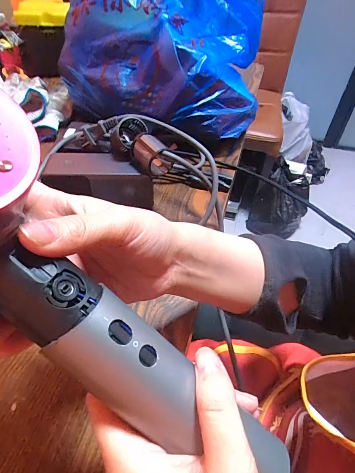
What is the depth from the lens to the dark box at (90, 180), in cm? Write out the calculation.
Edges: (46, 164), (153, 187)
Physical size across the line of sight ≈ 13.4 cm
Apparent size = √((153 − 46)² + (187 − 164)²) = 109 px
Focal length ≈ 300 px
Depth = focal length × physical size ÷ apparent size = 300 × 13.4 ÷ 109 = 36.9 cm
